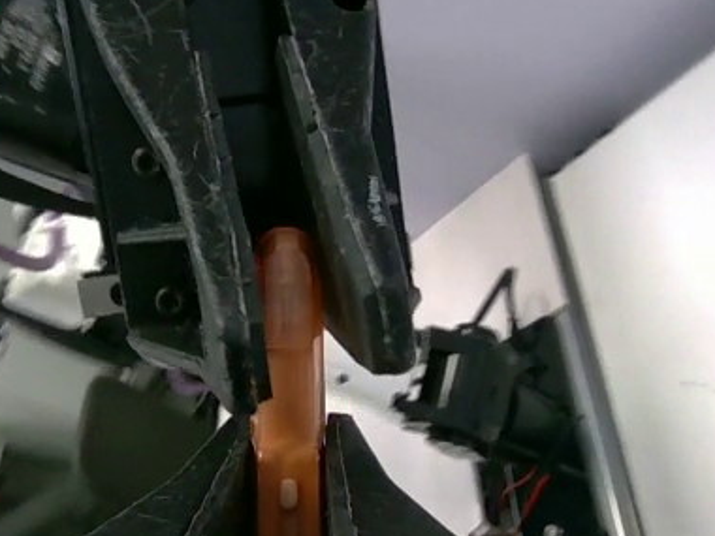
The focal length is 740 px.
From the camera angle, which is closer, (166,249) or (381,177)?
(381,177)

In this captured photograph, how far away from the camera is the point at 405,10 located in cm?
64.0

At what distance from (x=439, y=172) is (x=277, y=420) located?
26.56 inches

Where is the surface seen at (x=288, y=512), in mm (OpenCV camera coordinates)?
(-11, 39, 114)

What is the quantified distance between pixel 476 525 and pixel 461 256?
0.908ft

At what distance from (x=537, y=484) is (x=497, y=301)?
18.9 centimetres

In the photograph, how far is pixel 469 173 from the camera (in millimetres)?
777

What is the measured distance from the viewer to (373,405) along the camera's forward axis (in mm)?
502

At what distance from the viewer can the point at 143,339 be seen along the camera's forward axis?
0.156 meters

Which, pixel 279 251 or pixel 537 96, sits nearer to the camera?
pixel 279 251

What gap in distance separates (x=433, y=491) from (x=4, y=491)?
2.410 metres

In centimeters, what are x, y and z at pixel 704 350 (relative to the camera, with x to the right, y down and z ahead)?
(23.9, 5.8, 51.6)

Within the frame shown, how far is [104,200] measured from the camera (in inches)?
6.17

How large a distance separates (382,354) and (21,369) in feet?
9.547

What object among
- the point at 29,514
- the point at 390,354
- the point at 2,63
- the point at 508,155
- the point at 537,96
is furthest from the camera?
the point at 29,514

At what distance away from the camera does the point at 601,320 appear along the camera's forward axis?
59.9 cm

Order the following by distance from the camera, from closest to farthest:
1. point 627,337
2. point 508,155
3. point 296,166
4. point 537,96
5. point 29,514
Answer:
point 296,166
point 627,337
point 537,96
point 508,155
point 29,514

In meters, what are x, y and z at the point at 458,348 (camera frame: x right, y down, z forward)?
(0.068, 0.055, 0.502)

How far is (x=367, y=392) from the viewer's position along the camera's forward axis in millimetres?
498

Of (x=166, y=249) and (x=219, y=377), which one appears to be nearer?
(x=219, y=377)

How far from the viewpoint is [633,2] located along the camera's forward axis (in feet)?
2.113

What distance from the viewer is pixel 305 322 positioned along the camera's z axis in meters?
0.126

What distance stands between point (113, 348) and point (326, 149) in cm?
43.4
